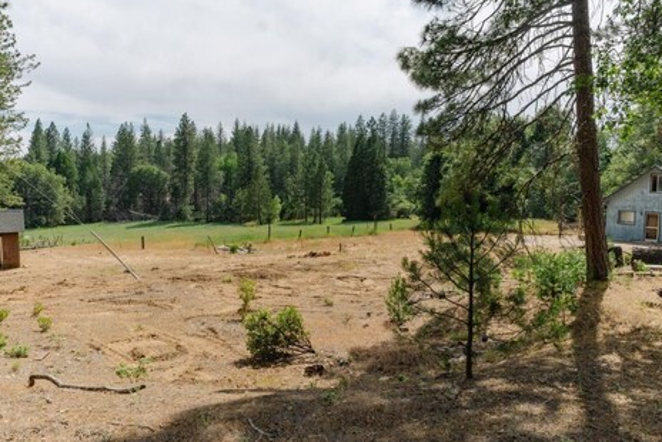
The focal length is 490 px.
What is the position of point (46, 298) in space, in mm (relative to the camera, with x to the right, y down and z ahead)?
(-8714, 2380, 14911)

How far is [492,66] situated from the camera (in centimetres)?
894

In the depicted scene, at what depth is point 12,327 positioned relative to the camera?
10090 millimetres

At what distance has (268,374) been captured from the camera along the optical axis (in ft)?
26.2

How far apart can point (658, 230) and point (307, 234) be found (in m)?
26.8

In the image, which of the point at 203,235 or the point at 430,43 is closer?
the point at 430,43

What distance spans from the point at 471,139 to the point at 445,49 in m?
1.76

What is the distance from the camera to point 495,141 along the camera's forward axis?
8.96m

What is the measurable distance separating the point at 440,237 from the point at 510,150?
4.32 meters

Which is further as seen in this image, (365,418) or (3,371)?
(3,371)

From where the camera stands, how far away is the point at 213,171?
78.7 metres

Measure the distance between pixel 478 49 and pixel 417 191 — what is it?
4572 cm

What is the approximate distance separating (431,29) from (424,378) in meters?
6.04

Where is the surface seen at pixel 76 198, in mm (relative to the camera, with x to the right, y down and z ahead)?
(-40603, -3532, 77623)

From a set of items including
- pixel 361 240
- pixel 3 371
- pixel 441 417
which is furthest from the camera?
pixel 361 240

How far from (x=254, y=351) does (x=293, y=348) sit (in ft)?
2.43

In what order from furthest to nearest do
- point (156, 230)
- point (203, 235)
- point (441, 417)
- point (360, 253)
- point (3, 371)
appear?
point (156, 230) > point (203, 235) > point (360, 253) > point (3, 371) > point (441, 417)

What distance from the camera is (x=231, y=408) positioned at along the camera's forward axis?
5.09m

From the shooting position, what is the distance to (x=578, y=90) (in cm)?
859

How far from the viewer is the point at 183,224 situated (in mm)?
73253

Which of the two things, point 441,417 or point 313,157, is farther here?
point 313,157

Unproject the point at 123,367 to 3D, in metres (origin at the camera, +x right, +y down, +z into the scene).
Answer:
(-3.37, 2.37, 7.91)

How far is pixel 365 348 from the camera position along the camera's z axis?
9.62 meters
